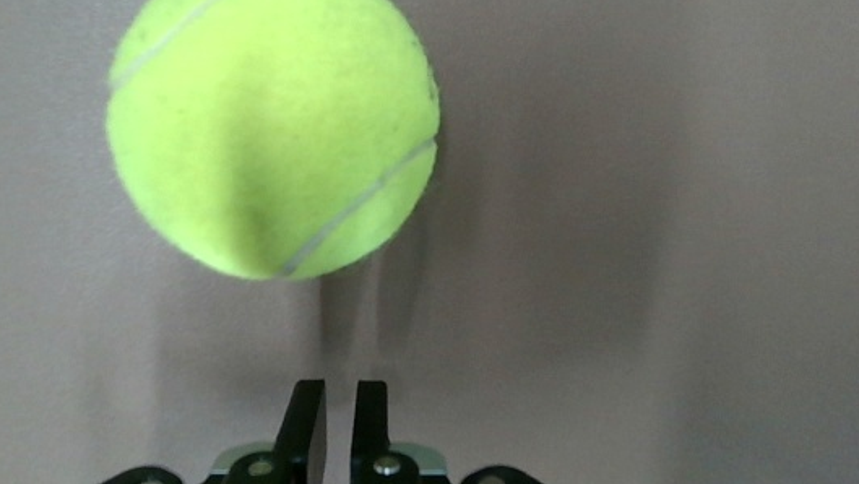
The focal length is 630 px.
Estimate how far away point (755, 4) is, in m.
0.16
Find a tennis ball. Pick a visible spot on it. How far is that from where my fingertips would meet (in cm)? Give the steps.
Where the fingertips would meet: at (340, 417), depth ≈ 16.4 cm
Tennis ball: at (275, 106), depth ≈ 11.0 cm
Forward = object depth - fingertip depth = 11.0 - 16.4 = -5.4 cm
Right of the fingertips ≈ -0.8 cm
Down from the fingertips ≈ -7.5 cm
Distance = sqrt(forward^2 + right^2 + down^2) = sqrt((-5.4)^2 + (-0.8)^2 + (-7.5)^2) = 9.3 cm
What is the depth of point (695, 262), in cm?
16.8
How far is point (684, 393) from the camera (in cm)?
17.3
